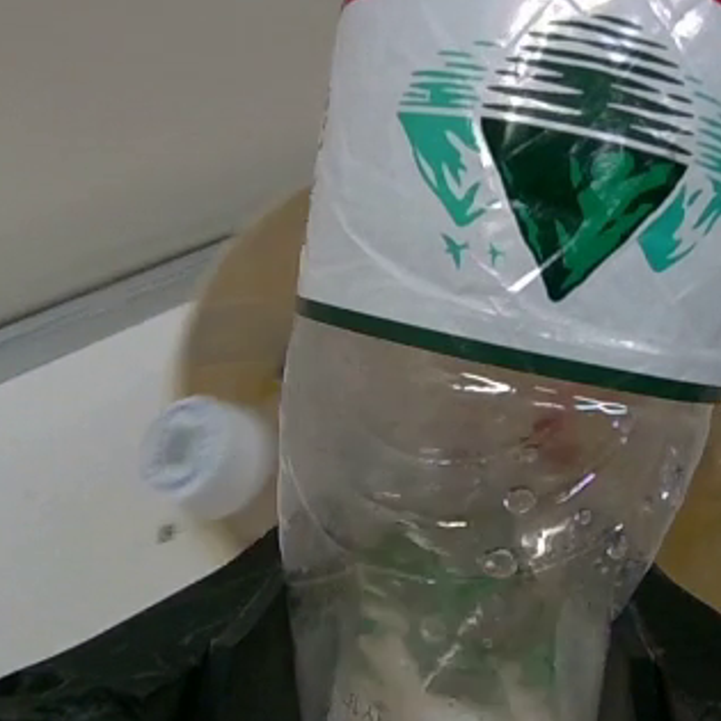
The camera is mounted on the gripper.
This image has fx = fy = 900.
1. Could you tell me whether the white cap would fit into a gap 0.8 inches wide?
No.
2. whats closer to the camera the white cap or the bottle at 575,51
The bottle.
